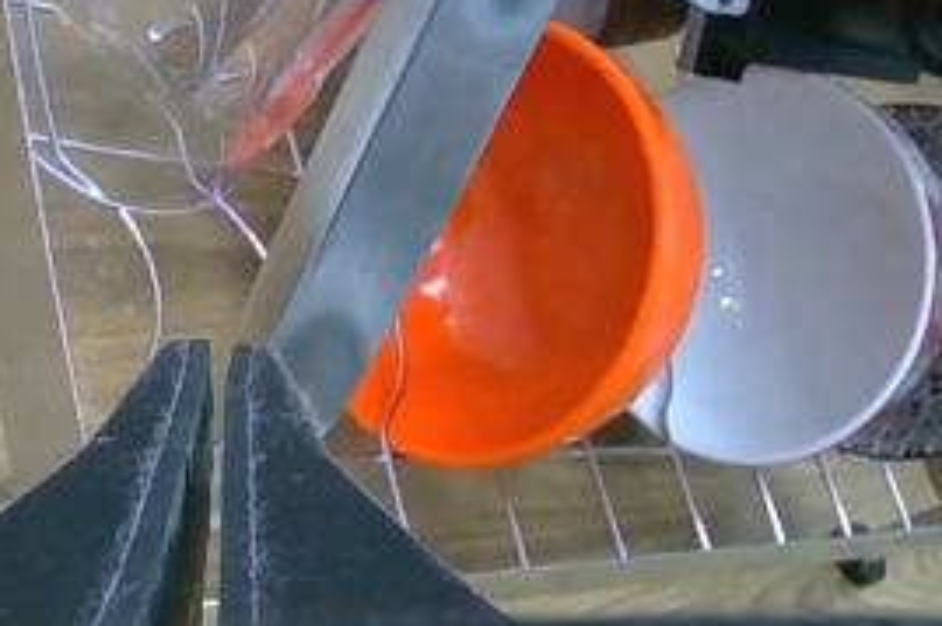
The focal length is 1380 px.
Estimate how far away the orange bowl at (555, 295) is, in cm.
34.1
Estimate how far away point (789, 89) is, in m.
0.38
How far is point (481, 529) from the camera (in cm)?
41.1
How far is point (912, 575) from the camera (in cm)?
54.2
